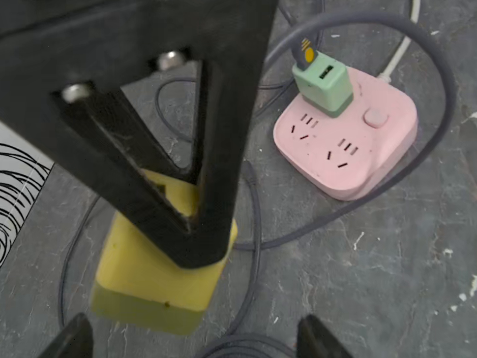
**In which lateral direction, left or right, does the yellow adapter at (147, 293) sit relative to the gripper? Tell me briefly.**
left

**what's the forward distance to the yellow adapter at (147, 293) from the fingertips along the approach axis
Answer in a sentence.**
That'd be 1.5 cm.

